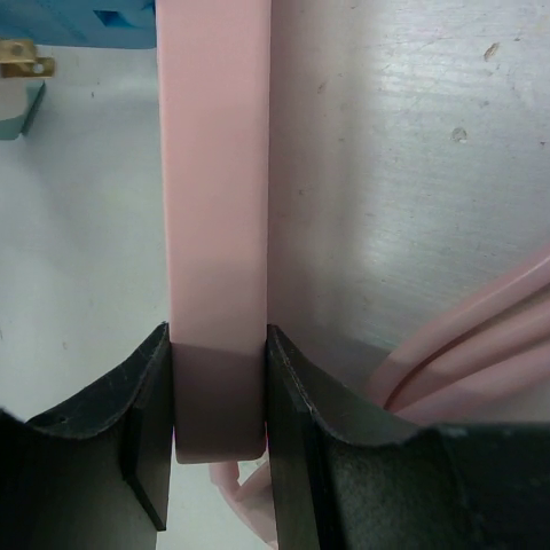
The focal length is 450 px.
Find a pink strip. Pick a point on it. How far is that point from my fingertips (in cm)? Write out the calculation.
Where the fingertips would meet: at (221, 336), depth ≈ 14.9 cm
Pink strip: at (212, 42), depth ≈ 10.6 cm
Ahead = object depth - fingertip depth = 10.6 - 14.9 = -4.3 cm
Right of the fingertips ≈ -0.2 cm
Down from the fingertips ≈ -7.4 cm
Straight-line distance = √(ahead² + right² + down²) = √((-4.3)² + (-0.2)² + (-7.4)²) = 8.6 cm
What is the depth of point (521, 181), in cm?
10.3
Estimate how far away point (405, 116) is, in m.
0.118
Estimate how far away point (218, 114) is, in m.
0.109
